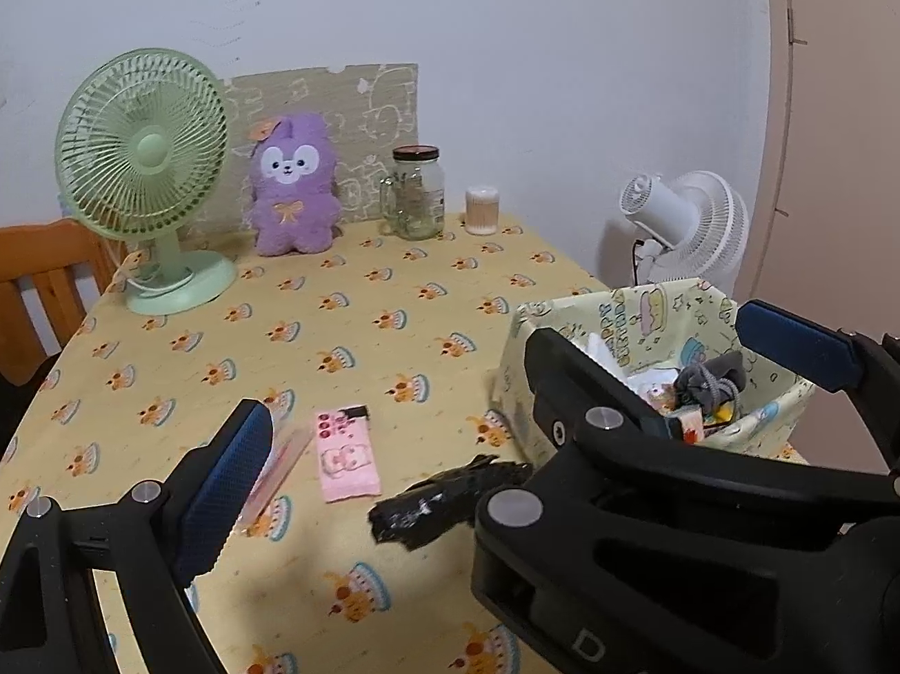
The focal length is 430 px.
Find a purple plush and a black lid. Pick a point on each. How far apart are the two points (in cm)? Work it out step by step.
Purple plush: at (297, 209), depth ~ 60.0 cm
Black lid: at (404, 154), depth ~ 61.5 cm
Gap in the image plane ~ 17.9 cm
Depth gap = 61.5 - 60.0 = 1.5 cm
Distance = sqrt(gap in the image plane**2 + depth gap**2) = sqrt(17.9**2 + 1.5**2) = 18.0 cm
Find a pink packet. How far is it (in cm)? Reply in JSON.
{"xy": [347, 468], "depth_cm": 27.2}
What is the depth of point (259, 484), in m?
0.265
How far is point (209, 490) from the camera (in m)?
0.076
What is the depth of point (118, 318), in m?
0.462
